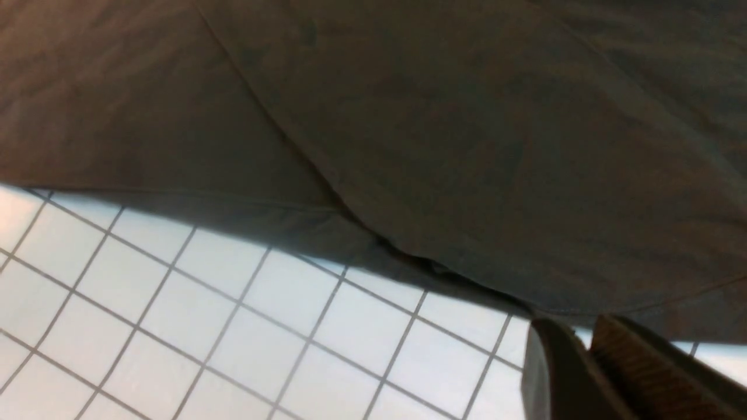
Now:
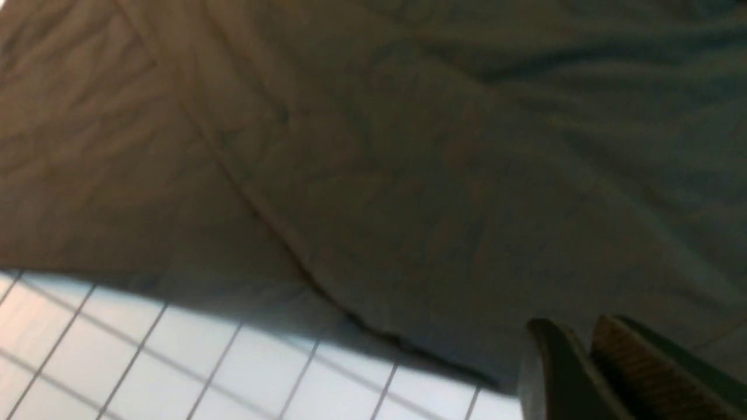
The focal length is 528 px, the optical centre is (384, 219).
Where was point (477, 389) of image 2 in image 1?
[509, 316]
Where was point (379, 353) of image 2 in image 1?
[409, 278]
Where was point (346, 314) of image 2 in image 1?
[376, 238]
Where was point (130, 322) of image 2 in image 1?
[160, 244]
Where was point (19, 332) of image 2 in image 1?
[51, 252]
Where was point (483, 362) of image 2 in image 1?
[516, 288]
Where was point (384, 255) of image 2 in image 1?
[416, 180]
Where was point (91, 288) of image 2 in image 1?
[119, 210]
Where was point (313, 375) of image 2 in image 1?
[343, 297]
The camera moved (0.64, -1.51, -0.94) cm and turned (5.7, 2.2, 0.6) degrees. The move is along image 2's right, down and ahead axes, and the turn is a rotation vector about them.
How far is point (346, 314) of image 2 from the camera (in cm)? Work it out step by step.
In image 1: (376, 238)
Lens distortion: small
Corrected for the turn = (376, 238) rotated by (-5.7, -2.2, -0.6) degrees = (356, 291)
Shift in y = 291 - 314 = -23 px
Pixels from centre = 291 - 219 = 72 px
Depth = (focal length · move down - pixels from centre · move ahead) / shift = (528 · (-1.51) - 72 · (-0.94)) / (-23) = (-797.28 - (-67.68)) / (-23) = -729.6 / (-23) = 31.7 cm
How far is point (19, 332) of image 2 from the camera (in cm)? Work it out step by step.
In image 1: (51, 252)
Lens distortion: small
Corrected for the turn = (51, 252) rotated by (-5.7, -2.2, -0.6) degrees = (18, 311)
Shift in y = 311 - 332 = -21 px
Pixels from centre = 311 - 219 = 92 px
Depth = (focal length · move down - pixels from centre · move ahead) / shift = (528 · (-1.51) - 92 · (-0.94)) / (-21) = (-797.28 - (-86.48)) / (-21) = -710.8 / (-21) = 33.8 cm
